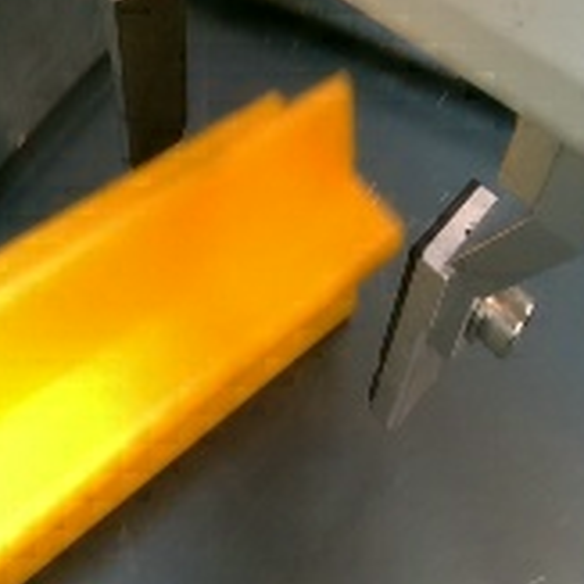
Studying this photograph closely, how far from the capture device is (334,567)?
0.13 meters

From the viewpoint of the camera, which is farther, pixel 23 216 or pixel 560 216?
pixel 23 216

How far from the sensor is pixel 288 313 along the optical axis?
0.417 ft

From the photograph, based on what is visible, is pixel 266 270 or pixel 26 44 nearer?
pixel 266 270

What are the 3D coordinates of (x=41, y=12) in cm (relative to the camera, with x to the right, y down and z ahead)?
(-8.8, -7.4, 19.4)

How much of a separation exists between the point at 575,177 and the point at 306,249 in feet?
0.20

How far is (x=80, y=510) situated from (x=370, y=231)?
0.277 feet

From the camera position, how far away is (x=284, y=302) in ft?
0.42

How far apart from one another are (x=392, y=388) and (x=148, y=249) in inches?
2.23

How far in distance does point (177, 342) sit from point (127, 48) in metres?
0.06

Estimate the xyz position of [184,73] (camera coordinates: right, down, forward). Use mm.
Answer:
(-29, -44, 152)

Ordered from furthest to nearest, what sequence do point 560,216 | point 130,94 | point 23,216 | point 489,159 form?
point 489,159, point 23,216, point 130,94, point 560,216

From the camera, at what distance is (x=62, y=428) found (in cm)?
10.5

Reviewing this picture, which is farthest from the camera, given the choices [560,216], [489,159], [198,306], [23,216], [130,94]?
[489,159]

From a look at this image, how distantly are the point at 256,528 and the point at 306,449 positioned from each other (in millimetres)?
22

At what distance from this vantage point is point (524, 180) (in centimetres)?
9.6

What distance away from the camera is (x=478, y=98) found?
0.773ft

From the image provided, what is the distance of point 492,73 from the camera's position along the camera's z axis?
0.07 meters

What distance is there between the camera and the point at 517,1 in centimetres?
6.2

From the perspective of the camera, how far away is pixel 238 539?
13.3 centimetres

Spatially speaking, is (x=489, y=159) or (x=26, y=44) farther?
(x=489, y=159)

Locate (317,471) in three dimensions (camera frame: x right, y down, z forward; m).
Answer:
(0.006, 0.035, 0.146)

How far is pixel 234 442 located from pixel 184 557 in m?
0.03
